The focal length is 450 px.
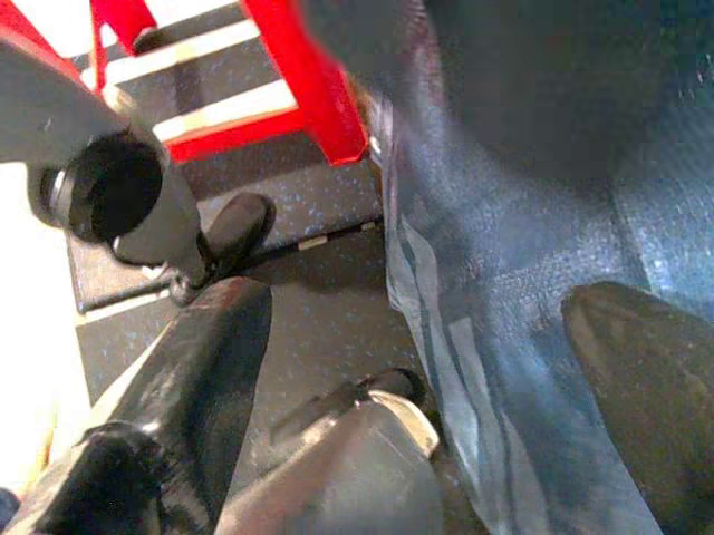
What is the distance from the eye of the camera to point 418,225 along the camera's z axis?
296 millimetres

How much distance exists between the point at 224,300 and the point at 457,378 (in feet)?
0.858

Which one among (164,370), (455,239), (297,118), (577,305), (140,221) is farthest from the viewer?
(297,118)

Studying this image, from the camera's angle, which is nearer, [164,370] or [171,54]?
[164,370]

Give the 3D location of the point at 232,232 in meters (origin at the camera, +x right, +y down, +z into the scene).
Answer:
(-0.181, -0.044, 0.655)

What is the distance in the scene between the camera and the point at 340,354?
0.649 metres

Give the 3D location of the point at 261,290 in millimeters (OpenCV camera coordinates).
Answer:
(-20, 6, 93)

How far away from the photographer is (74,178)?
315mm

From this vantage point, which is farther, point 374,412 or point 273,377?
point 273,377

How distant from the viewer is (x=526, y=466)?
0.783 ft

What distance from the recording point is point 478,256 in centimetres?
22.9

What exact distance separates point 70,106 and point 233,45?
52.0 centimetres

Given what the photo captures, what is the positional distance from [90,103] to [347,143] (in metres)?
0.376

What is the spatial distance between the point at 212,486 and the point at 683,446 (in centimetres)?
7.2

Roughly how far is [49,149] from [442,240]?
0.264 metres

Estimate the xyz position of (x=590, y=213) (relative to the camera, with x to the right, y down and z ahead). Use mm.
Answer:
(76, -16, 147)

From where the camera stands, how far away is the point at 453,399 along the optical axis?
33.2 cm

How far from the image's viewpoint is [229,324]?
7.3 cm

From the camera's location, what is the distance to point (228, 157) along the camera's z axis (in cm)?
71.1

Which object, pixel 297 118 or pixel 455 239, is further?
pixel 297 118

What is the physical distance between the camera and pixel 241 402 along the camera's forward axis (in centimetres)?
7.8

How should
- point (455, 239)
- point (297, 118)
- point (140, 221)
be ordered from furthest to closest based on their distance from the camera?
point (297, 118)
point (140, 221)
point (455, 239)

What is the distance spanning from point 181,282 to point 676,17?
623 millimetres
